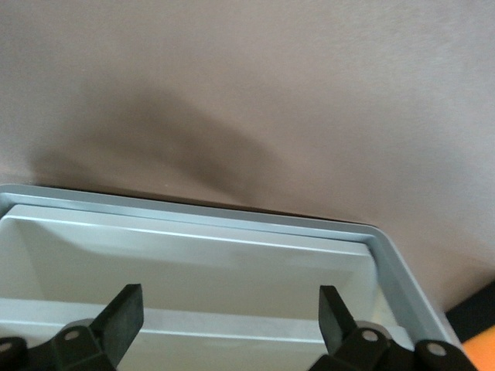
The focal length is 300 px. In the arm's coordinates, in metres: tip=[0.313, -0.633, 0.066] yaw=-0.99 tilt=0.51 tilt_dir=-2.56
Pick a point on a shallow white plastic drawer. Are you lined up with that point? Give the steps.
Shallow white plastic drawer: at (193, 270)
Where the gripper would land: (231, 302)
Offset right in the picture: about -0.031 m
Offset up in the picture: about -0.033 m, after correcting for the viewing angle (in raw pixels, the point is above the landing spot)
Picture right, in the arm's axes = (cos(yaw), sin(yaw)) = (cos(-0.99), sin(-0.99)) = (0.549, -0.836)
Picture up, in the arm's axes = (-sin(yaw), cos(yaw)) = (0.836, 0.549)
Move = offset right * picture right + offset up * picture up = -0.031 * (0.549, -0.836) + (-0.033) * (0.836, 0.549) = (-0.045, 0.008) m
Target = tip + move = (0.313, -0.633) + (-0.045, 0.008) = (0.268, -0.625) m
Distance to move = sqrt((-0.045)^2 + 0.008^2) = 0.046 m
Lined up (within 0.02 m)? 0.046 >= 0.02, so no
